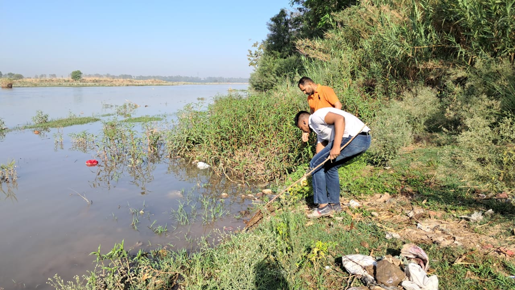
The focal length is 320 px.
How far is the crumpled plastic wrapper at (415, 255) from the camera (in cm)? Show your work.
Opposite edges: (402, 246), (429, 263)
True size ≈ 25.8 cm
Apparent size = √((429 − 402)² + (263 − 246)²) = 32 px
Depth = focal length × true size / apparent size = 320 × 25.8 / 32 = 258.0 cm
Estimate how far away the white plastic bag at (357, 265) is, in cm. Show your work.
Opposite edges: (341, 263), (376, 263)
True size ≈ 29.1 cm
Apparent size = 376 − 341 = 35 px
Depth = focal length × true size / apparent size = 320 × 29.1 / 35 = 266.1 cm
